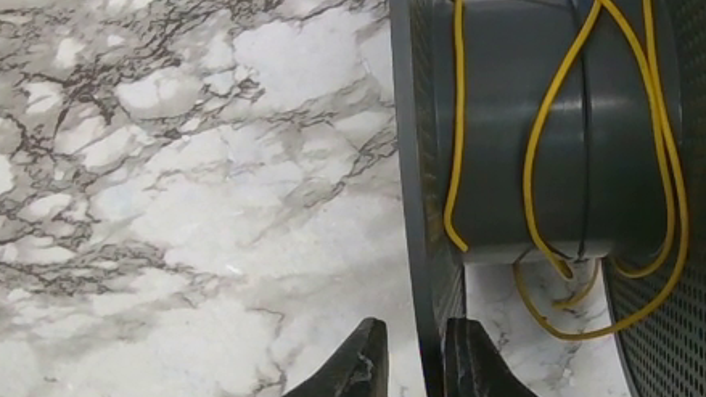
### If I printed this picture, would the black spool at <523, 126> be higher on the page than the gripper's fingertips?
Yes.

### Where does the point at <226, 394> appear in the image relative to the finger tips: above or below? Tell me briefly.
The point at <226, 394> appears below the finger tips in the image.

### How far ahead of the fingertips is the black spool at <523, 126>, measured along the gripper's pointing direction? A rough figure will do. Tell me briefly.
6 cm ahead.

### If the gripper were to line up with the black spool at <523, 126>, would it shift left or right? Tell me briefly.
The black spool at <523, 126>? right.

